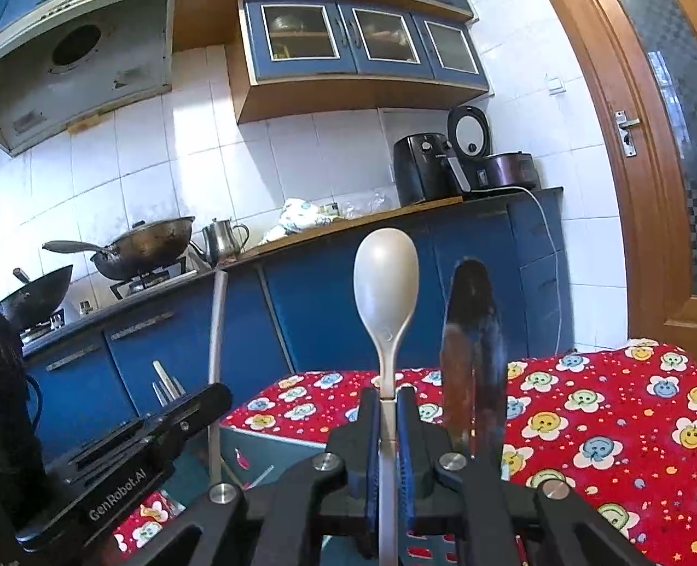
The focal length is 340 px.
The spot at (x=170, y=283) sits 0.624 m from the camera.
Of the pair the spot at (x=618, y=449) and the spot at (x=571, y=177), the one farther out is the spot at (x=571, y=177).
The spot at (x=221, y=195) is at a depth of 1.134 m.
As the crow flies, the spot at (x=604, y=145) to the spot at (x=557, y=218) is 0.394 m.
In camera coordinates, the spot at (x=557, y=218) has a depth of 1.208 m.
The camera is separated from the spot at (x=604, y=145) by 0.938 m.
